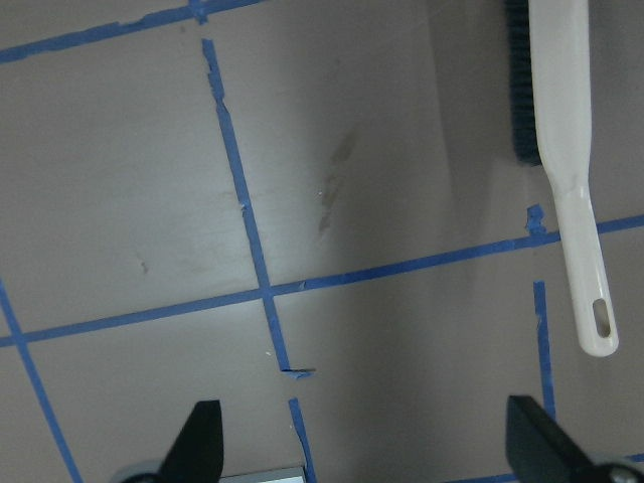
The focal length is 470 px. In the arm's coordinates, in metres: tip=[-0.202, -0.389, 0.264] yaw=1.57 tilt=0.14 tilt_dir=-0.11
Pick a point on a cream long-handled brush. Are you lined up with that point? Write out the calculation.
Cream long-handled brush: at (548, 45)
Going straight down, the gripper lands at: (344, 237)
Error right in the image: about 0.136 m
Error up in the image: about 0.144 m
Image right, in the arm's axes = (cos(yaw), sin(yaw)) = (cos(1.57), sin(1.57)) = (0.001, 1.000)
Image up, in the arm's axes = (-sin(yaw), cos(yaw)) = (-1.000, 0.001)
Move = error right * image right + error up * image up = 0.136 * (0.001, 1.000) + 0.144 * (-1.000, 0.001) = (-0.144, 0.136) m
Target = tip + move = (-0.202, -0.389) + (-0.144, 0.136) = (-0.346, -0.253) m
Distance to move = sqrt((-0.144)^2 + 0.136^2) = 0.198 m
Lined up (within 0.02 m)? 0.198 >= 0.02, so no
